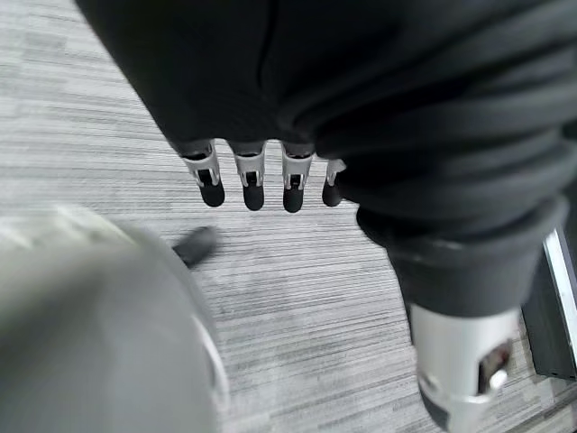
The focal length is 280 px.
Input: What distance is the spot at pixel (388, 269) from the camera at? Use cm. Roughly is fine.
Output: 81 centimeters
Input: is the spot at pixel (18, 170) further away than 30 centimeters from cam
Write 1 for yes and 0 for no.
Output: 1
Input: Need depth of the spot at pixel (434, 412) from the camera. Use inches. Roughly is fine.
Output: 3 inches
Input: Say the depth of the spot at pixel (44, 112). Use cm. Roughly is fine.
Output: 54 centimeters
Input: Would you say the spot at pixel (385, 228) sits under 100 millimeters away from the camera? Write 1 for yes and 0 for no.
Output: 1
